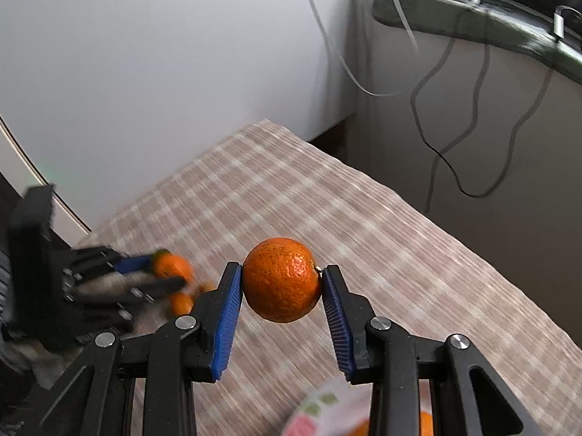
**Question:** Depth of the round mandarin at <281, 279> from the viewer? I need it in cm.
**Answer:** 11 centimeters

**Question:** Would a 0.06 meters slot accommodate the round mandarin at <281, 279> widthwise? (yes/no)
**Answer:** yes

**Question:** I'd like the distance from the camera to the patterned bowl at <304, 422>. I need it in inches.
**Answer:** 6 inches

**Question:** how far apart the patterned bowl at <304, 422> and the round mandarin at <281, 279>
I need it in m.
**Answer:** 0.13 meters

